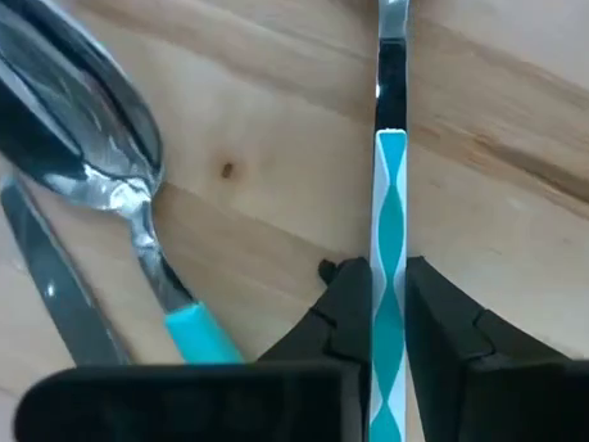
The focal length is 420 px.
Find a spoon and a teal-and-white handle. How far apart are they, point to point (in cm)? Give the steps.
Spoon: at (45, 94), depth ≈ 10.1 cm
Teal-and-white handle: at (205, 344), depth ≈ 11.6 cm
Offset across the image ≈ 7.4 cm
Depth offset = 11.6 - 10.1 = 1.5 cm
Straight-line distance = √(offset across the image² + depth offset²) = √(7.4² + 1.5²) = 7.6 cm
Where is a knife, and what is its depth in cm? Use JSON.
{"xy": [89, 333], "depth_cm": 12.3}
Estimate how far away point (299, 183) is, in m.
0.110
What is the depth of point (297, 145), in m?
0.107
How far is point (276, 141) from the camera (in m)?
0.107
